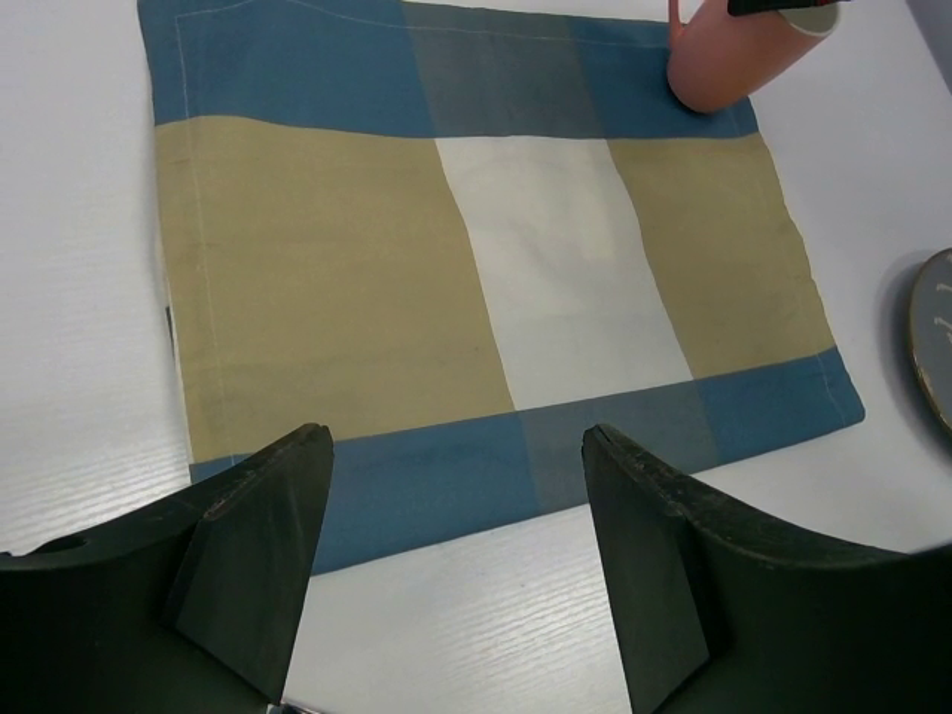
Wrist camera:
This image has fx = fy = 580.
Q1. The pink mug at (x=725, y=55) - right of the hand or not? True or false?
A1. True

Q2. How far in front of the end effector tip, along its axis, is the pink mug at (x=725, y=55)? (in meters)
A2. 0.355m

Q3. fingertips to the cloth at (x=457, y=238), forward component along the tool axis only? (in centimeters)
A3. 21.6cm

